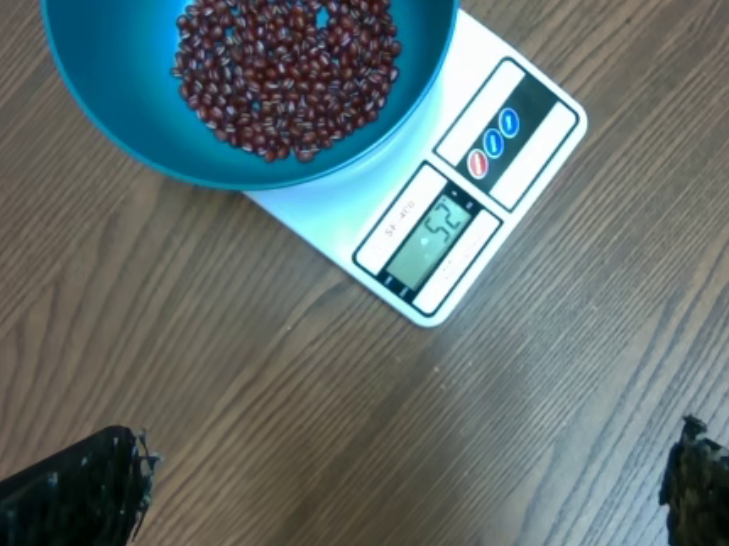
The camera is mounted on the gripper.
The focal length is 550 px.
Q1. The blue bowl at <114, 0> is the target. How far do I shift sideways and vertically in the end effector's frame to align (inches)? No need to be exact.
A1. left: 5in, up: 3in

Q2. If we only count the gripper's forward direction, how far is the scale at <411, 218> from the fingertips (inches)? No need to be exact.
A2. 8in

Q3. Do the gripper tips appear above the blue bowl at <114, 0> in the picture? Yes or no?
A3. no

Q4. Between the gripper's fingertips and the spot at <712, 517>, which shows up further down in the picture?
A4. the spot at <712, 517>

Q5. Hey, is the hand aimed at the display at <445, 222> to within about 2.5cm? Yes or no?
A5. no

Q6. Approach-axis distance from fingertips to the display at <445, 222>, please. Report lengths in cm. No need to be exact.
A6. 21cm

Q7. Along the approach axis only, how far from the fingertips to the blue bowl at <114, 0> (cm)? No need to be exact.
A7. 21cm

